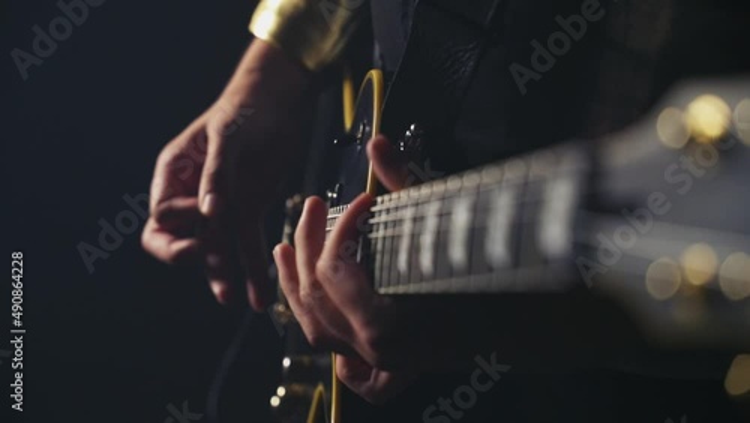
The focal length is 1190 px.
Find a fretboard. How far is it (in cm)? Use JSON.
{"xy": [479, 228], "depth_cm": 51.7}
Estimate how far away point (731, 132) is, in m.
0.432
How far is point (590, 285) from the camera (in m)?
0.471
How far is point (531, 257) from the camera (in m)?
0.487
